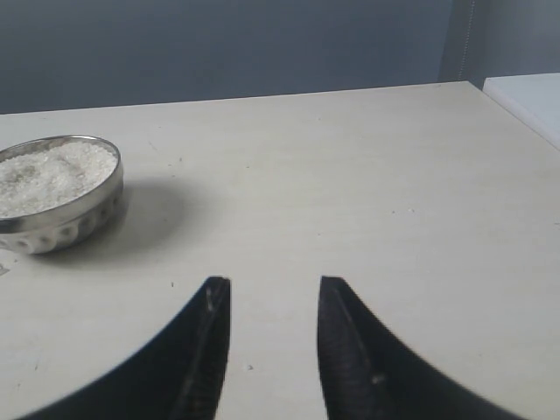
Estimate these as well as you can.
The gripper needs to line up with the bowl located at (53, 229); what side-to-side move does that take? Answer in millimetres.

179 millimetres left

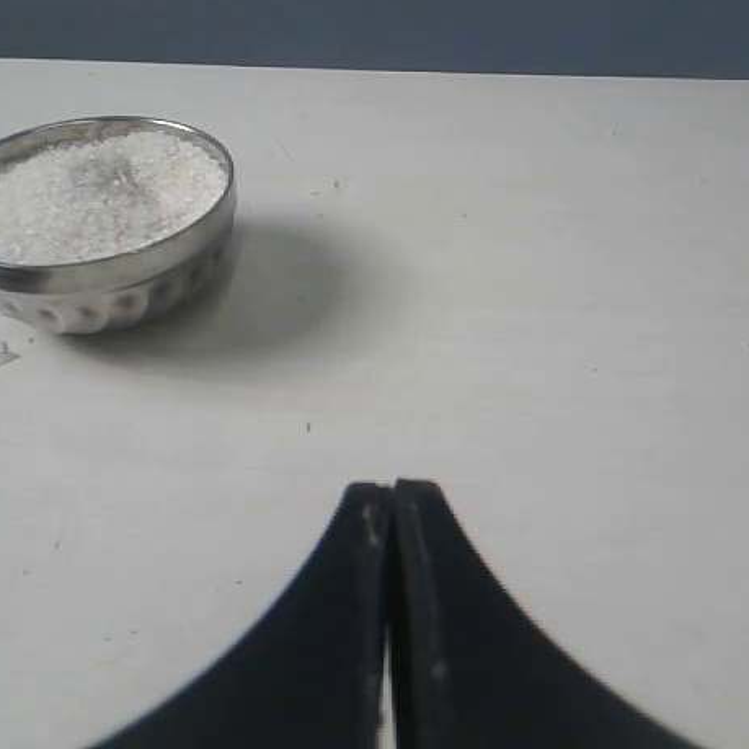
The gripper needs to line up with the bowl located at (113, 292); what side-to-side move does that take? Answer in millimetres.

121 millimetres left

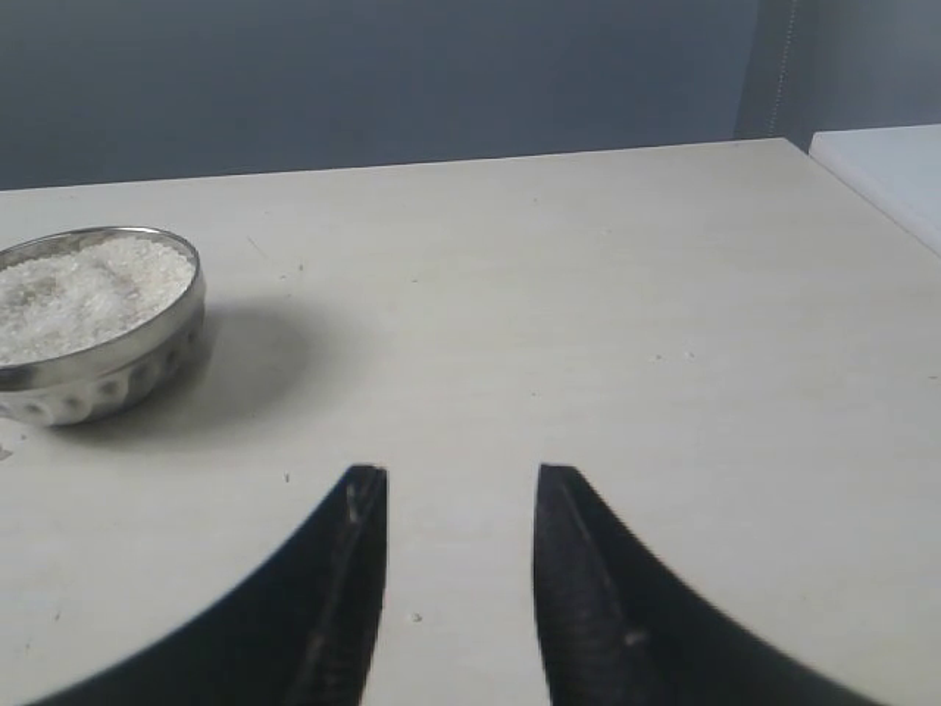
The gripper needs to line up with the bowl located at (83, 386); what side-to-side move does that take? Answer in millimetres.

182 millimetres left

